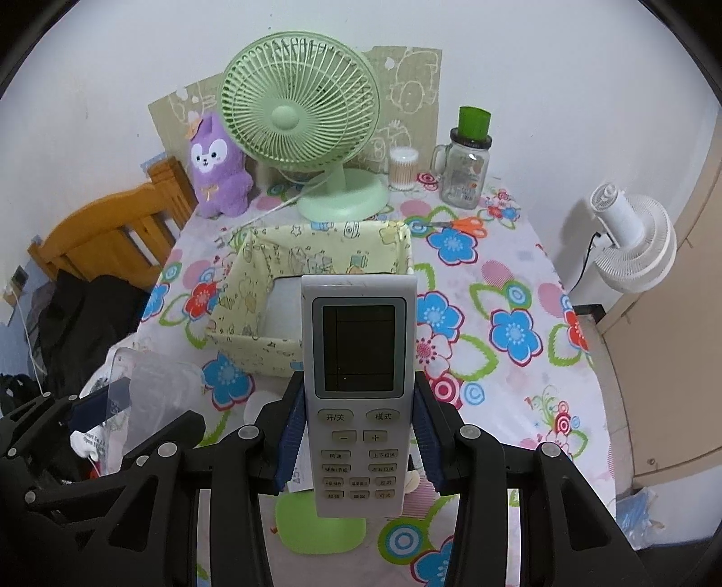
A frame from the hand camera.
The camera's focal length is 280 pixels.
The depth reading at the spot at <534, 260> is 15.5in.
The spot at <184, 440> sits 4.1in from the camera.
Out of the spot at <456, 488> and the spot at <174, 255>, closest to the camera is the spot at <456, 488>.
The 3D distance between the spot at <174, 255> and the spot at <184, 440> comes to 19.3in.
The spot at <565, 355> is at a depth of 11.7in.
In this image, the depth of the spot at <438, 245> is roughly 16.5in.
